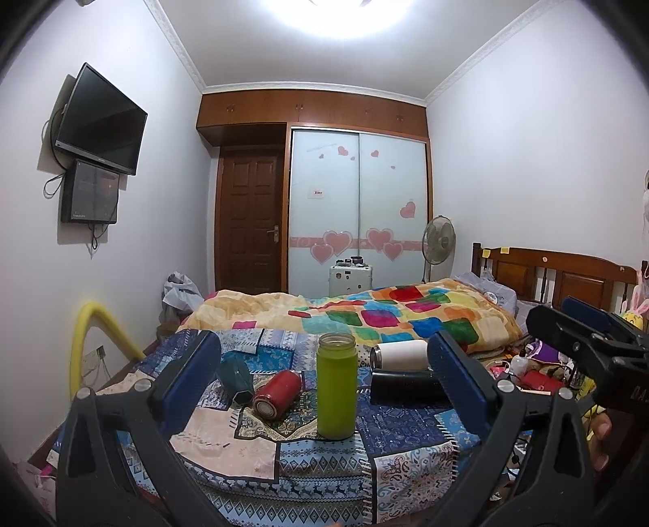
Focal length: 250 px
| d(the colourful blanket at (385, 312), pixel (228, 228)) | 242 cm |
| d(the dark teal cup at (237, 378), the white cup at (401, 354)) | 36 cm |
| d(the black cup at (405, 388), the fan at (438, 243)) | 181 cm |
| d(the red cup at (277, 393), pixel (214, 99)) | 288 cm |
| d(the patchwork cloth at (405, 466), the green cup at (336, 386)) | 17 cm |
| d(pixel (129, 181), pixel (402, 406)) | 181 cm |
